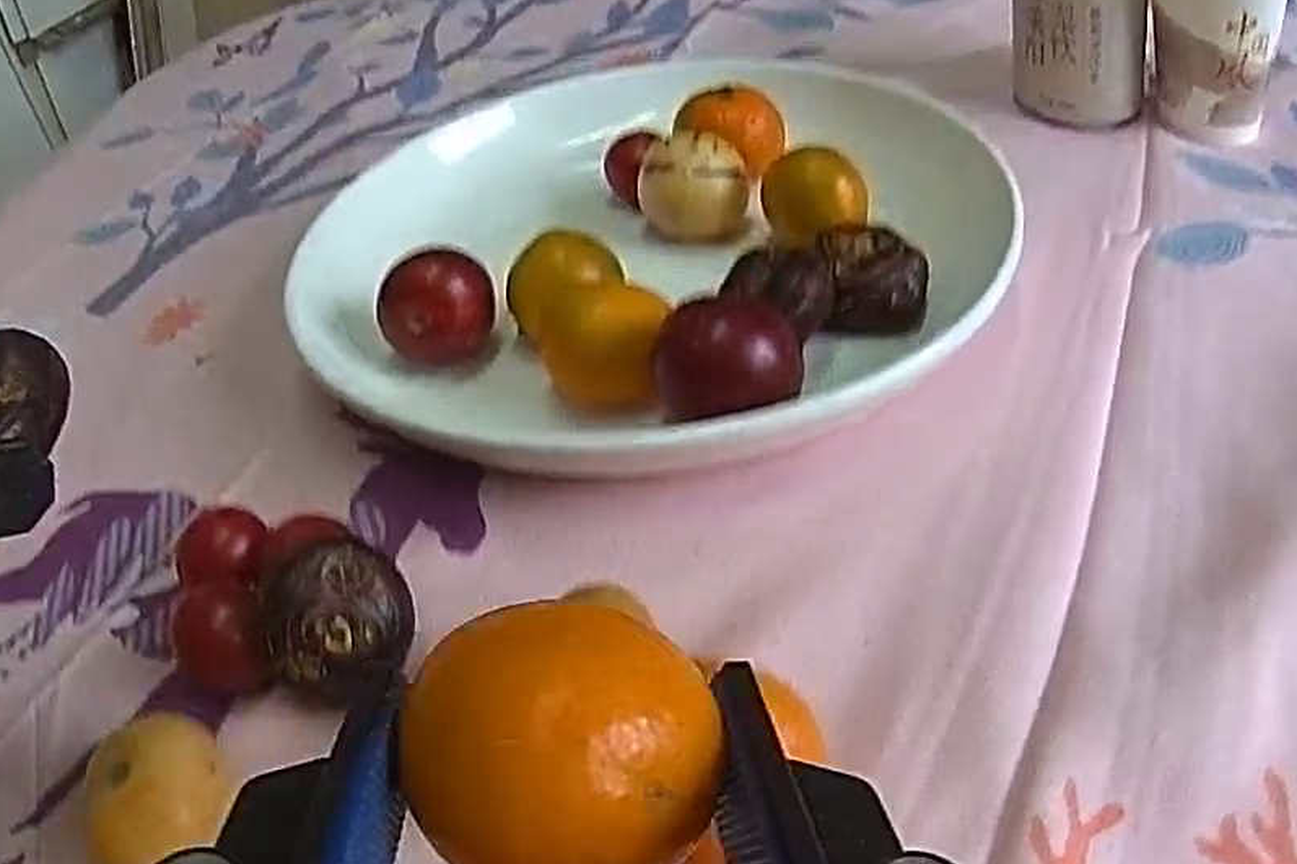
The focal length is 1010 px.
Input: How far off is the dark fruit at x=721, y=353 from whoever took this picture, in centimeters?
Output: Depth: 25.5 cm.
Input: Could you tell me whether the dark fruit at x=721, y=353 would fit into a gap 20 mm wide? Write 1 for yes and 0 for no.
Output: 0
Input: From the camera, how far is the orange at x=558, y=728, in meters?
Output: 0.098 m or so.
